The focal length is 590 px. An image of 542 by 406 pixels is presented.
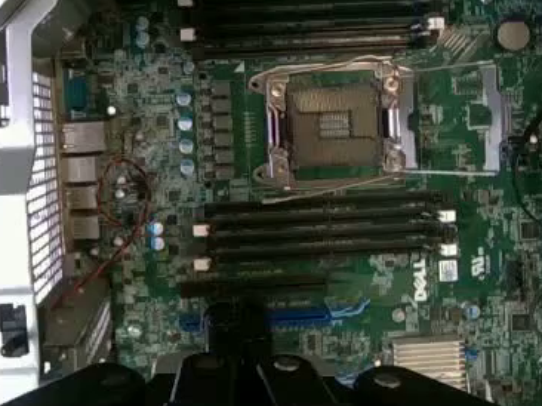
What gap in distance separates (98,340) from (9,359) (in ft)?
0.326

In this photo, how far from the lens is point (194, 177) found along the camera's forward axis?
35.5 cm

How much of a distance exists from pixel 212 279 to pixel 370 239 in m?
0.100

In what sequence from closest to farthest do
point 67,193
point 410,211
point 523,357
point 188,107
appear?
point 67,193 < point 188,107 < point 410,211 < point 523,357

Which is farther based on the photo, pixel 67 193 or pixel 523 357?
pixel 523 357

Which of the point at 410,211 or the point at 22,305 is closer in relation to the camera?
the point at 22,305

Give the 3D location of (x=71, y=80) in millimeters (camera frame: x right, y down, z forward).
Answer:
(-118, -72, 331)

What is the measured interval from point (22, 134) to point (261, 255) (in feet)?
0.608

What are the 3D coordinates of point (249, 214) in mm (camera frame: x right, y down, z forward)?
(-14, 6, 359)

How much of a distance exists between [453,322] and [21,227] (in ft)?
0.929

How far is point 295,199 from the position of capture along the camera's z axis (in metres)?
0.363

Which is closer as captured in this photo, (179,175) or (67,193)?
(67,193)

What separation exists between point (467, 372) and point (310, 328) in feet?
0.335

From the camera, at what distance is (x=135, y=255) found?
1.168ft

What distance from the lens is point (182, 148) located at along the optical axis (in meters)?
0.344

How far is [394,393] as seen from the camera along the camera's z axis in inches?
4.19

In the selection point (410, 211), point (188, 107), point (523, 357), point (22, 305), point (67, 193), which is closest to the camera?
point (22, 305)

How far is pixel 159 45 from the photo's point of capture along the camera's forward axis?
0.341 metres

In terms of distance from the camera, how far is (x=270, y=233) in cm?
36.2

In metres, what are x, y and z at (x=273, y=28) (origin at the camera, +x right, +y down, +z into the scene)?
(0.001, -0.105, 0.349)

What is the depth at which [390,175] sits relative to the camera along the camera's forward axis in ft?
1.203

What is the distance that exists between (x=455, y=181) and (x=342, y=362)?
132 millimetres

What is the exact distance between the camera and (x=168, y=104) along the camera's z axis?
1.139 ft
